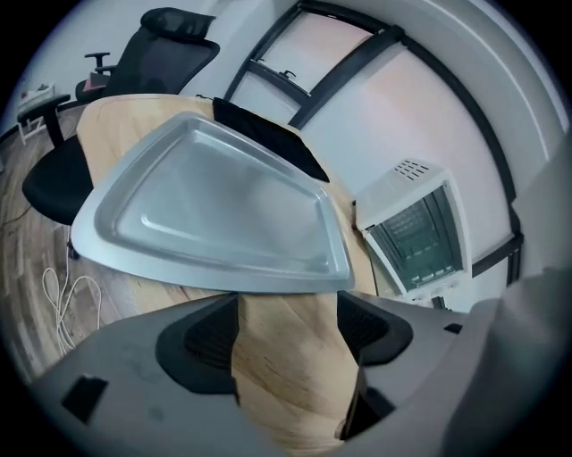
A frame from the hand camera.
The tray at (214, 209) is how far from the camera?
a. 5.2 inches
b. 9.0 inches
a
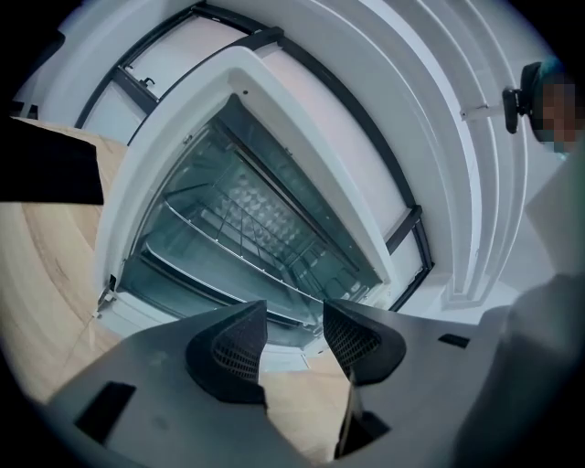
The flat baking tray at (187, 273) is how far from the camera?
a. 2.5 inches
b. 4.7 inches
b
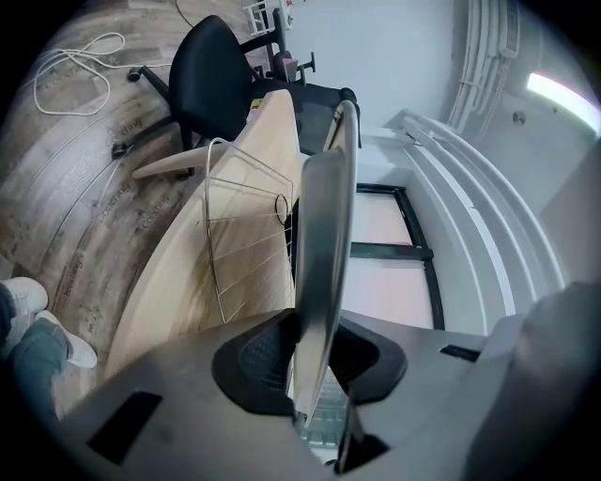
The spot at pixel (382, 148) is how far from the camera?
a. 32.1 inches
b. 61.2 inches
b
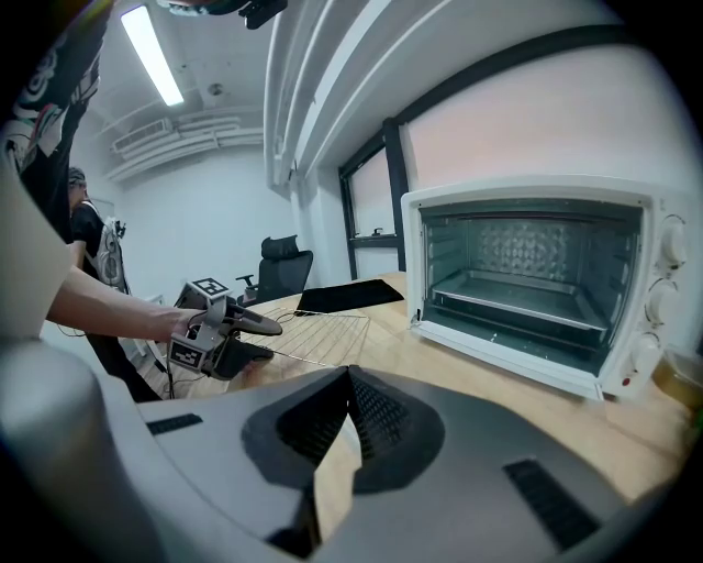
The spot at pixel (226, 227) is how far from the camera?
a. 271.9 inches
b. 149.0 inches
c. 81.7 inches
c
